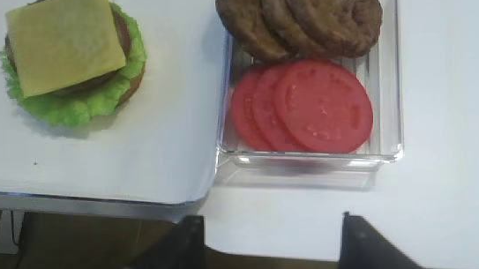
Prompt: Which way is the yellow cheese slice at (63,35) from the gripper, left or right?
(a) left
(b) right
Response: a

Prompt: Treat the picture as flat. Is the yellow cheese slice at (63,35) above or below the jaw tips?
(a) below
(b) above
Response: b

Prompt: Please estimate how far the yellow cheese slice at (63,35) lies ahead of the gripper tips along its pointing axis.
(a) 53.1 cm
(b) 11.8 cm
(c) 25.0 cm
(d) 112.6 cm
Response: c

